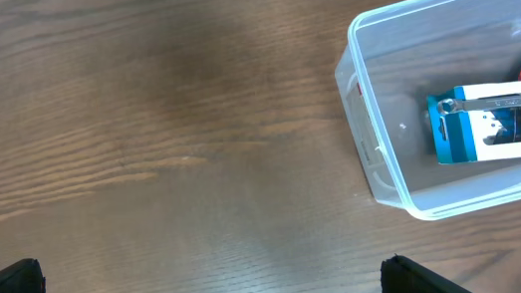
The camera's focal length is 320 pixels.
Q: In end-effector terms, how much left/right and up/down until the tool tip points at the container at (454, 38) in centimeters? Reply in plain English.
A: The offset is 26.7 centimeters right and 3.4 centimeters up.
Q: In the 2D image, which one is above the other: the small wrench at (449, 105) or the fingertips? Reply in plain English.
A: In the 2D image, the small wrench at (449, 105) is above the fingertips.
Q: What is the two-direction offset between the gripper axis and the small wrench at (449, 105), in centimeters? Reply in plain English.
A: In the gripper's own frame, pointing the fingers straight at the small wrench at (449, 105) calls for a shift of 22.8 centimeters right and 2.2 centimeters down.
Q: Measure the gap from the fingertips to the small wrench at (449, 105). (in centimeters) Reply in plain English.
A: It's 33.6 centimeters.
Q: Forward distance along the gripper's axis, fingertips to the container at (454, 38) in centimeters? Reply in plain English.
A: 32.5 centimeters along the approach axis.
